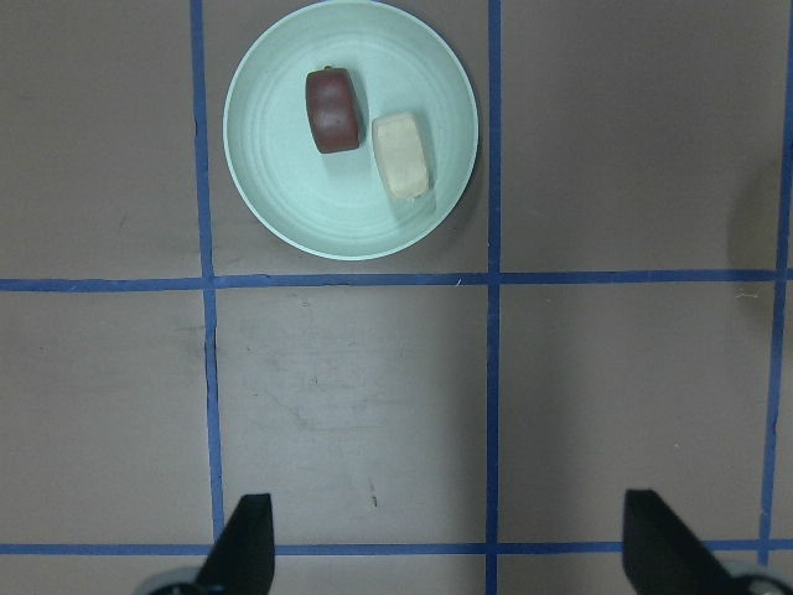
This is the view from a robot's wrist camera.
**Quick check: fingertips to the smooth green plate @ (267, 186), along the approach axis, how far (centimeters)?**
32.4 cm

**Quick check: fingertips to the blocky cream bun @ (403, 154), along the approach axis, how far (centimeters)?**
28.7 cm

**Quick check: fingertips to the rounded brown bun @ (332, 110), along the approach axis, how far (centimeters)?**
28.9 cm

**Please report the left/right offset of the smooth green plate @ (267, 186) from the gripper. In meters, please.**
left 0.122 m

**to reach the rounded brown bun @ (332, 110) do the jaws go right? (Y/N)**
N

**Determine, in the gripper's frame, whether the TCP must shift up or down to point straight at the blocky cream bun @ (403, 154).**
up

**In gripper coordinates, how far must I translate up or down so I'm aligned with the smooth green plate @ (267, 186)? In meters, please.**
up 0.117 m

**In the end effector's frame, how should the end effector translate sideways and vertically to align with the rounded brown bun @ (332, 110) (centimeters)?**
left 6.3 cm; up 17.0 cm

